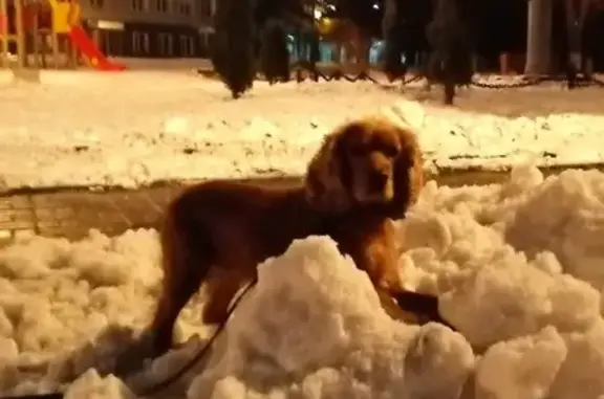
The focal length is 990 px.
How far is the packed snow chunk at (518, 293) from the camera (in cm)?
119.7
